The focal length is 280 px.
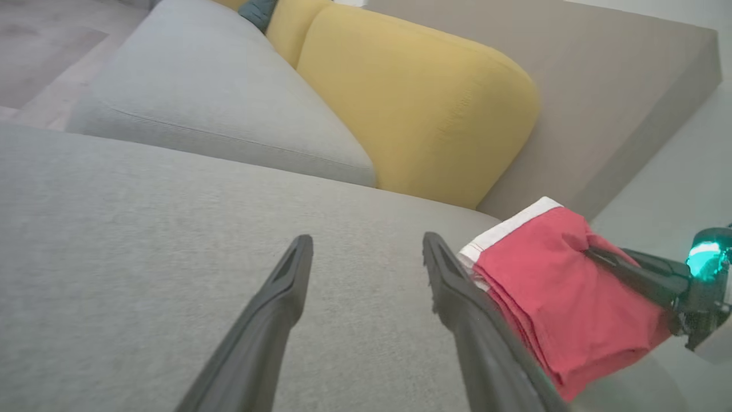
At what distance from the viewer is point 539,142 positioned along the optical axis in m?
0.72

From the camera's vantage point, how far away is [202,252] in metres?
0.20

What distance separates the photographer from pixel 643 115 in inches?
22.13

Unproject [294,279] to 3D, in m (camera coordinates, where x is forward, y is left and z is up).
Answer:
(0.083, 0.021, -0.018)

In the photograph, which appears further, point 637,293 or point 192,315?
point 637,293

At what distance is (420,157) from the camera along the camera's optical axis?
2.120ft

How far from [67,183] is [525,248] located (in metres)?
0.38

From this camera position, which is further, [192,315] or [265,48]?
[265,48]

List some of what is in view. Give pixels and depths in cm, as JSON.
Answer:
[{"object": "yellow cushion", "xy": [423, 103], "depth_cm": 63.8}, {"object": "garment", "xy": [560, 309], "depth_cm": 24.5}]

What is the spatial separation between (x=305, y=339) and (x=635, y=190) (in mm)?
1014

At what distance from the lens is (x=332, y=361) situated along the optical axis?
0.17 m

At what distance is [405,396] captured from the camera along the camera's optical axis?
178 millimetres

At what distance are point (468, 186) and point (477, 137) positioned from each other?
0.485 ft

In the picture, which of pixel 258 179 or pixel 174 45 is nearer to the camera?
pixel 258 179

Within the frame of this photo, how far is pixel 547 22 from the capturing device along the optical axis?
730mm

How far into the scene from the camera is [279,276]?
85 mm

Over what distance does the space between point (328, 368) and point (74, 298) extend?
0.14 m

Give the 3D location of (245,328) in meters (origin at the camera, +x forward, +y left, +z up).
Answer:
(0.065, 0.028, -0.026)
